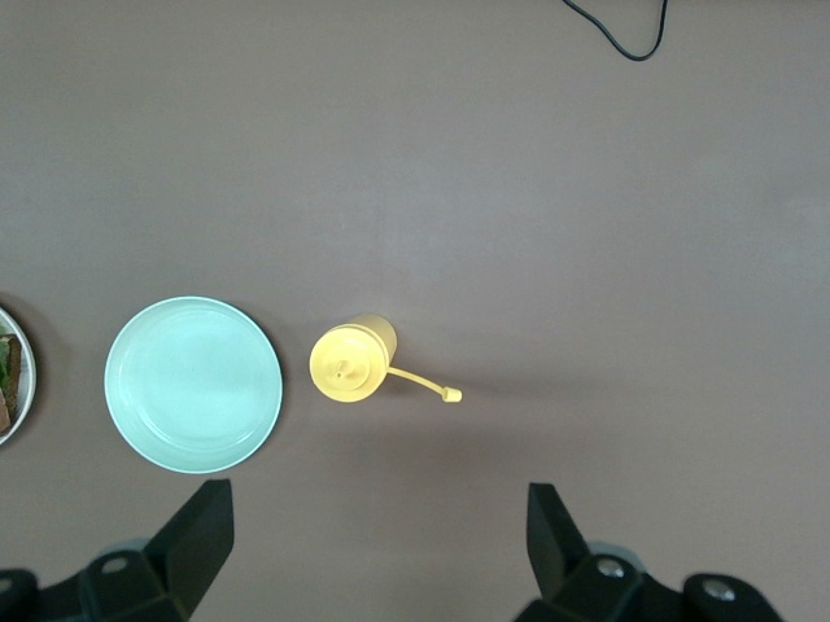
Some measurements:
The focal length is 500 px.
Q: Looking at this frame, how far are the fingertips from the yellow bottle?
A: 241 millimetres.
